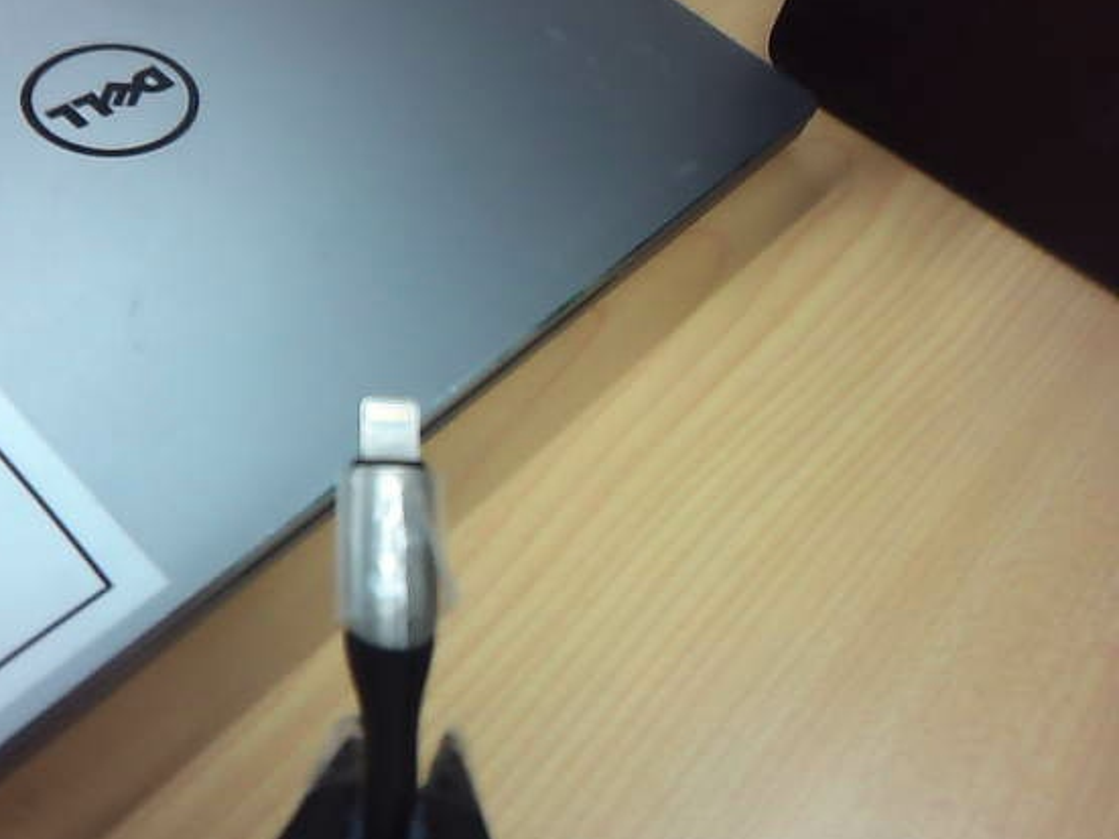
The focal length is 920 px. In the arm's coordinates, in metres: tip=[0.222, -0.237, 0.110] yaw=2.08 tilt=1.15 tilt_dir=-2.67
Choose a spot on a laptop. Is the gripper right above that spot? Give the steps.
Laptop: at (181, 183)
Where the gripper would land: (396, 770)
Error right in the image ≈ -0.059 m
Error up in the image ≈ 0.141 m
Image right, in the arm's axes = (cos(yaw), sin(yaw)) = (cos(2.08), sin(2.08)) = (-0.487, 0.873)
Image up, in the arm's axes = (-sin(yaw), cos(yaw)) = (-0.873, -0.487)
Move = error right * image right + error up * image up = -0.059 * (-0.487, 0.873) + 0.141 * (-0.873, -0.487) = (-0.094, -0.120) m
Goal = tip + move = (0.222, -0.237) + (-0.094, -0.120) = (0.128, -0.357) m
Distance to move = sqrt((-0.094)^2 + (-0.120)^2) = 0.152 m
Lined up (within 0.02 m)? 0.152 >= 0.02, so no
